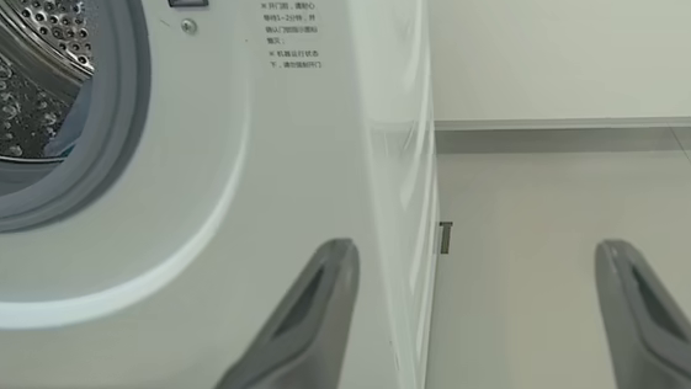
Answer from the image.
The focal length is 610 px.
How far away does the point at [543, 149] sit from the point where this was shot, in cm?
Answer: 115.8cm
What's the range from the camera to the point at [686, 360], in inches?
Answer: 3.0in
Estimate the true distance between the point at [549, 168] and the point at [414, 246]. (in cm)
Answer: 59.7cm
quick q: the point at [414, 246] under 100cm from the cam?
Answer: yes
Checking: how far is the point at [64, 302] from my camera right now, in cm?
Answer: 49.2cm
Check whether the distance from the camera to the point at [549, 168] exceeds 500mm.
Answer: yes
